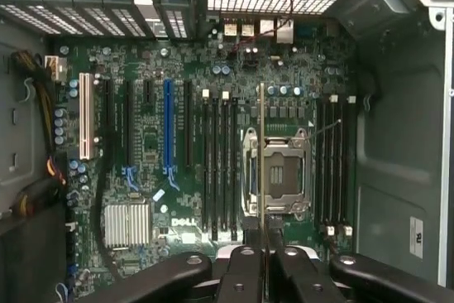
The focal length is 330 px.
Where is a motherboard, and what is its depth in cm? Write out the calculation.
Location: (179, 108)
Opposite edges: (69, 167), (330, 141)
Size in pixels = sqrt((330 - 69)^2 + (167 - 141)^2) = 262 px
Actual size ≈ 27.7 cm
Distance from the camera = focal length * actual size / size in pixels = 330 * 27.7 / 262 = 34.9 cm
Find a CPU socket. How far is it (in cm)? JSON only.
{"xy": [287, 153], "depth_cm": 35.4}
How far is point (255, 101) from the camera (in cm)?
35.4
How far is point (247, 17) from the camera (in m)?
0.327
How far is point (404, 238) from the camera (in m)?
0.280
